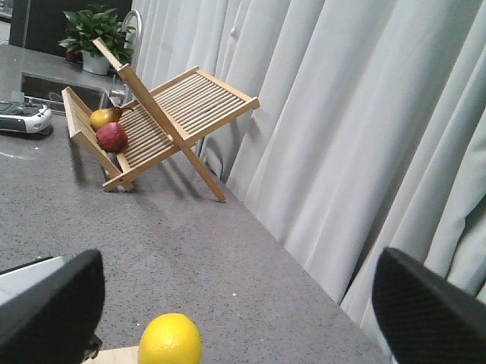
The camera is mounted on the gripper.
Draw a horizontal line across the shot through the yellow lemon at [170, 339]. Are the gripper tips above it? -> Yes.
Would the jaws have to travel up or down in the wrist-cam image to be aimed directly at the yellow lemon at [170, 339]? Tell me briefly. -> Down from the camera's view.
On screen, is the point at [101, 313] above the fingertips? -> No.
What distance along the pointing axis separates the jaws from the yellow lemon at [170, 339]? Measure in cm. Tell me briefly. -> 19 cm forward.
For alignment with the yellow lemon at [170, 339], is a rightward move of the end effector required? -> no
